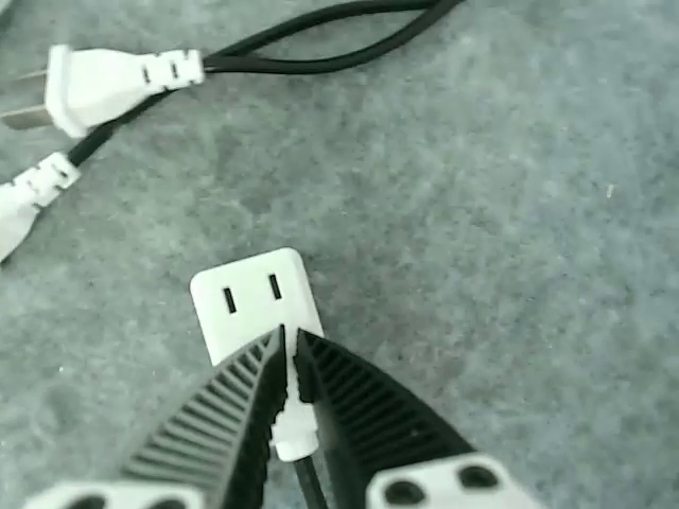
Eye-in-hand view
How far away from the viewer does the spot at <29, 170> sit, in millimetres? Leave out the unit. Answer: 129
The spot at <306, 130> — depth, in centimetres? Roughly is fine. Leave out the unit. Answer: 13
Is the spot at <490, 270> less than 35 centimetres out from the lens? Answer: Yes.
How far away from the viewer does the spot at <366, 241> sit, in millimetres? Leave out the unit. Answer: 139
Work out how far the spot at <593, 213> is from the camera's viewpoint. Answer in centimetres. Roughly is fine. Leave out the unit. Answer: 14
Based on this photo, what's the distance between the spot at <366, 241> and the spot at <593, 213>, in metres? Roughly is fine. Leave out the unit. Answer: 0.07
